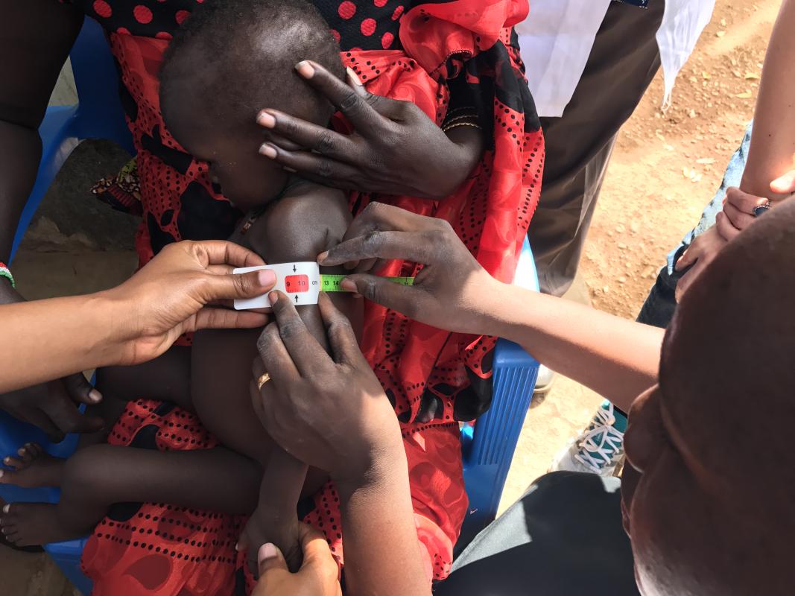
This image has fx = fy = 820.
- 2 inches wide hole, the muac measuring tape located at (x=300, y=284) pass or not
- Yes.
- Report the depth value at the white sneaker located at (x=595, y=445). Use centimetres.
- The white sneaker located at (x=595, y=445) sits about 111.7 centimetres away.
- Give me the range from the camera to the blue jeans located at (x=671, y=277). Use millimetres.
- The depth is 968 millimetres.
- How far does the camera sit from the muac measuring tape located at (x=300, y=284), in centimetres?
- Somewhere near 74.6 centimetres.
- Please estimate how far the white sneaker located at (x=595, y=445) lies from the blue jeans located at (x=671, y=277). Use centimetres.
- I get 27.4 centimetres.
